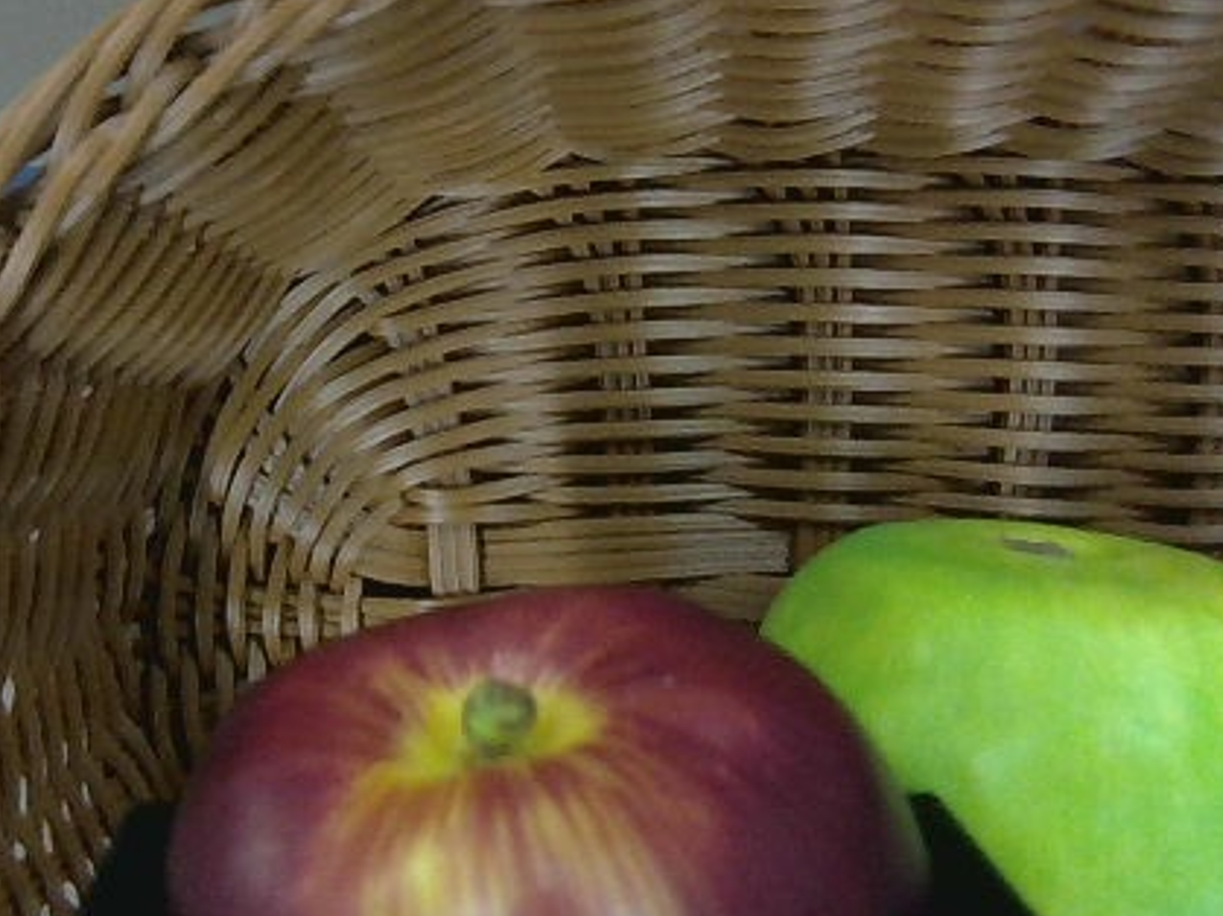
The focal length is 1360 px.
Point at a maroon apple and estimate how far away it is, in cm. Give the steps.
Location: (553, 827)
Edges: (176, 825), (912, 825)
Span in pixels = 912 − 176 = 736 px
Real span ≈ 7.5 cm
Depth = focal length × real span ÷ span in pixels = 1360 × 7.5 ÷ 736 = 13.9 cm
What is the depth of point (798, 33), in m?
0.192
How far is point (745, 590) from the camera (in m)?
0.230
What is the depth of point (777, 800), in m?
0.134
